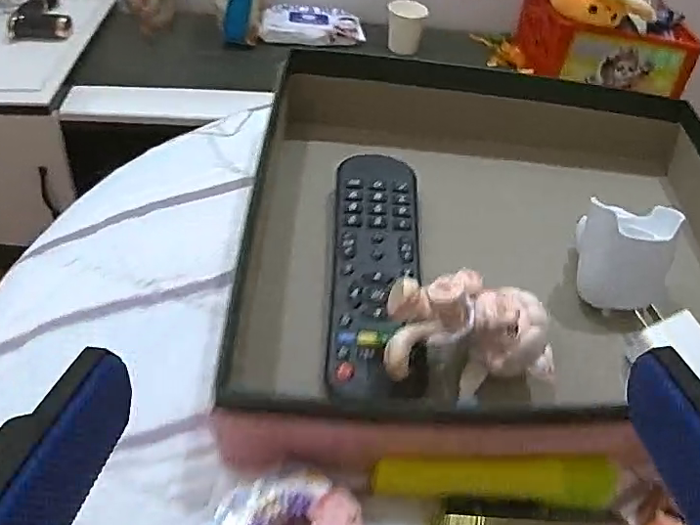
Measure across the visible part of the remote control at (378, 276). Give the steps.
Actual span ≈ 4.3 cm
Edges: (331, 278), (421, 275)
Span in the image = √((421 − 331)² + (278 − 275)²) = 90 px
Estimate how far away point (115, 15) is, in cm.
111.6
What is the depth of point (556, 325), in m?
0.29
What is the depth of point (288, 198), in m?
0.34
